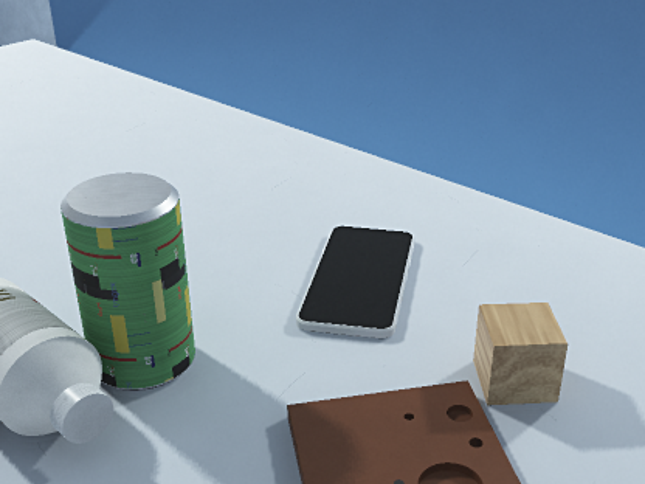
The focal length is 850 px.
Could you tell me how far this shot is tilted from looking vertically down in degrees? Approximately 61°
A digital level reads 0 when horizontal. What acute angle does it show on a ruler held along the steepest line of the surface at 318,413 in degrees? Approximately 0°
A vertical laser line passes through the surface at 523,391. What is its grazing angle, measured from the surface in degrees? Approximately 0°
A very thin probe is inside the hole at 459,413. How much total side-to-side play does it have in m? Approximately 0.016 m
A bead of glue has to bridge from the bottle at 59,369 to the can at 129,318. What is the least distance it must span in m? Approximately 0.005 m
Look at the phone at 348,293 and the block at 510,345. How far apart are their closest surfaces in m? Approximately 0.059 m
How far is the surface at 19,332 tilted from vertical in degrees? Approximately 82°
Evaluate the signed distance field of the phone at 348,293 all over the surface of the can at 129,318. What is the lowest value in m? Approximately 0.072 m
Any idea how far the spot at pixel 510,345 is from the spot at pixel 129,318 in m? Approximately 0.225 m
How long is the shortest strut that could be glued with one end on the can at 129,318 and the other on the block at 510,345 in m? Approximately 0.183 m
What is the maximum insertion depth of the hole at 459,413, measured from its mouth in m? Approximately 0.004 m
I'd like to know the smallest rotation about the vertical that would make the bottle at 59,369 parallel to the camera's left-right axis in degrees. Approximately 47°
